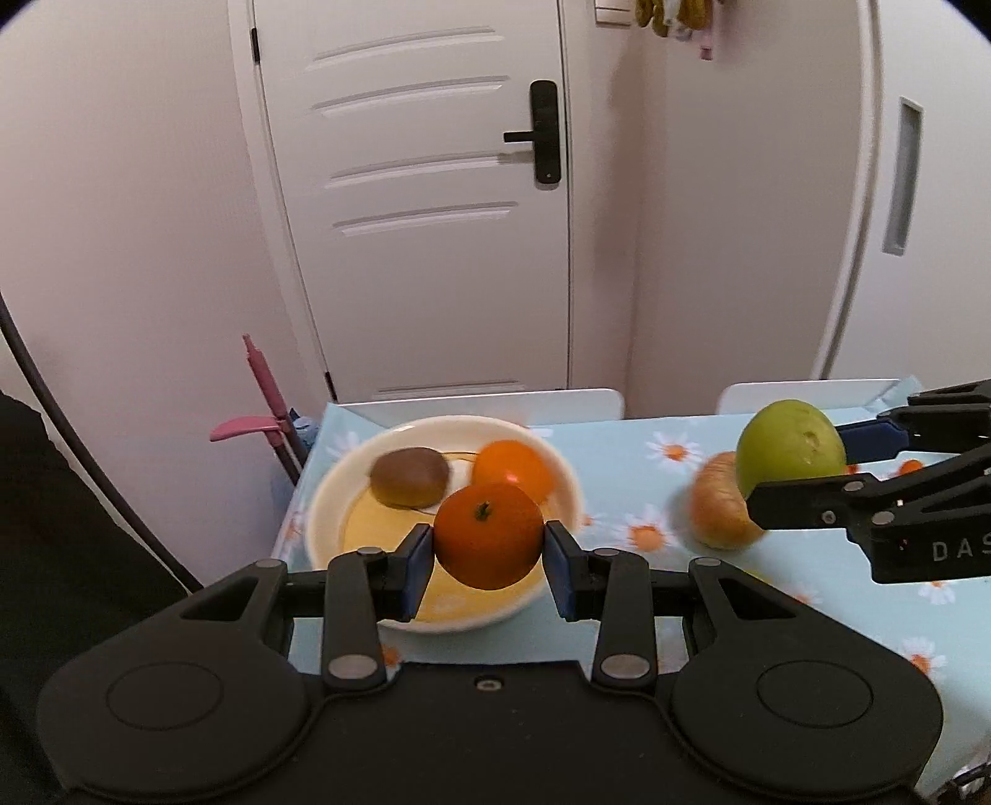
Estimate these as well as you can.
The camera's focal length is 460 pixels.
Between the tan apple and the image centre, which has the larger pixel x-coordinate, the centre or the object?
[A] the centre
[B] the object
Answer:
[B]
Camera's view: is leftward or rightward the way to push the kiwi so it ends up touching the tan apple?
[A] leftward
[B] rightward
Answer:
[B]
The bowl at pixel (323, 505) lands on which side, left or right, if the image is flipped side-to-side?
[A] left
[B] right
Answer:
[B]
